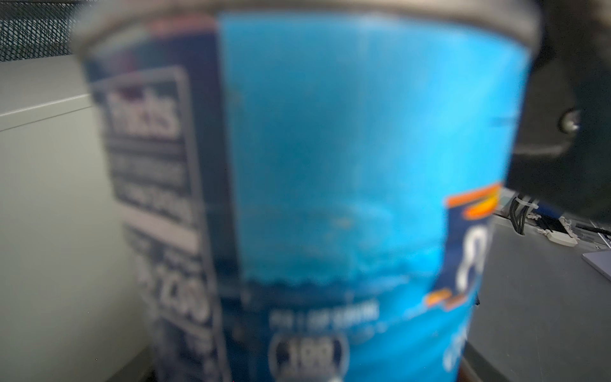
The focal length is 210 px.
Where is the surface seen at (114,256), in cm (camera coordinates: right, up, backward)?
(-22.5, -7.8, -24.6)

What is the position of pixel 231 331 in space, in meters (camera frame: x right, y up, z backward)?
(-0.025, -0.044, -0.069)

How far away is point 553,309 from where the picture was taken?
417 mm

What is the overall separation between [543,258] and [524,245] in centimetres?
3.9

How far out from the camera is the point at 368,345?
44 mm

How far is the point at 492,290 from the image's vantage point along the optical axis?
44.1cm

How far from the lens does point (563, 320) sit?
0.405 metres

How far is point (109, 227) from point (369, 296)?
0.300 m

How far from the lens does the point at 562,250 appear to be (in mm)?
526

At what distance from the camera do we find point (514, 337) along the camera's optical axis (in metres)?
0.378

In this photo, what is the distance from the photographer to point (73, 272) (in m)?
0.212

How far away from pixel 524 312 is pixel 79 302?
2.267ft

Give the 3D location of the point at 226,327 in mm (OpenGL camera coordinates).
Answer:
(-19, -30, -48)

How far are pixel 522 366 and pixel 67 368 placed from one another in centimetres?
62.0

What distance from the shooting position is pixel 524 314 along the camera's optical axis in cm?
40.7

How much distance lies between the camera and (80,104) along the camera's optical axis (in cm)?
18.9

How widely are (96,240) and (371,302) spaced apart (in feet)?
0.982

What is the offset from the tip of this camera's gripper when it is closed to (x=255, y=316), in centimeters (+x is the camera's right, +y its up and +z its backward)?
(-1.1, 2.4, 4.8)

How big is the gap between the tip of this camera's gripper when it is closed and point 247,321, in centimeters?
5.5
